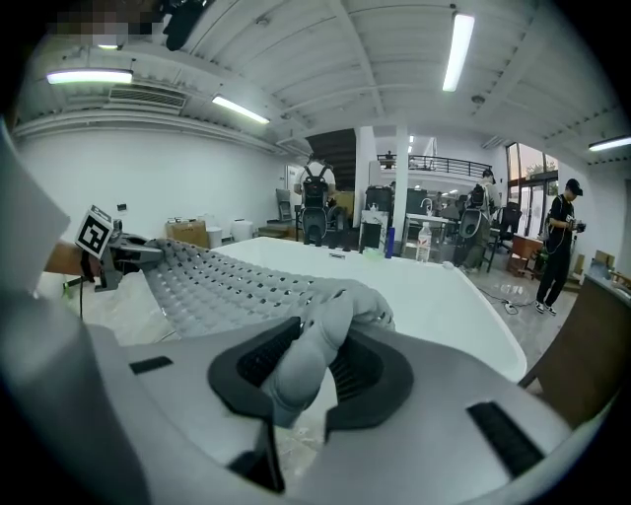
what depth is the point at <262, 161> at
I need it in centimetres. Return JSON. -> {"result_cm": 382.9}
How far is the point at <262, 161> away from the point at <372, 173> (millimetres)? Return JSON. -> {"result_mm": 3122}
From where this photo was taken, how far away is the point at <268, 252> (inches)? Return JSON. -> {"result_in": 46.5}
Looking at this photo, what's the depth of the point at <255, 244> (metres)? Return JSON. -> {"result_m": 1.187}
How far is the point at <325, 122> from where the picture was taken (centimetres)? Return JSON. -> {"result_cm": 271.1}
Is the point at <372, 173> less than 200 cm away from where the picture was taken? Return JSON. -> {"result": false}
